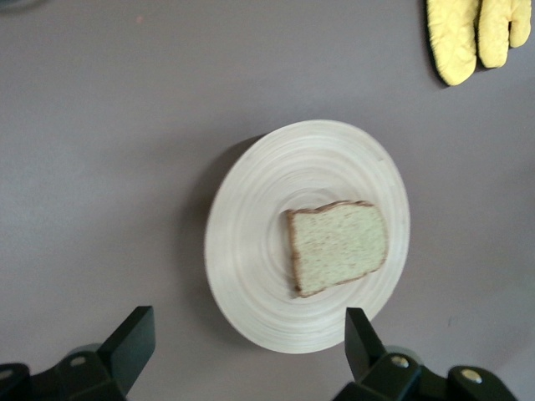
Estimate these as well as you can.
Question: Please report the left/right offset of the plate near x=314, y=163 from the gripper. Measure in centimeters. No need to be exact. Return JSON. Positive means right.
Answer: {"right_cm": 7}

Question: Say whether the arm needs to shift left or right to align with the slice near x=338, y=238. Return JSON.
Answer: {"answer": "right"}

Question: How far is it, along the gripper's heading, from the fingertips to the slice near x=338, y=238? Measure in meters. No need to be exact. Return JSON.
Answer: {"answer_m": 0.27}

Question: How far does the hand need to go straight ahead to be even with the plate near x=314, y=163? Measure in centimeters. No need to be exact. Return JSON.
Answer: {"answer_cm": 27}

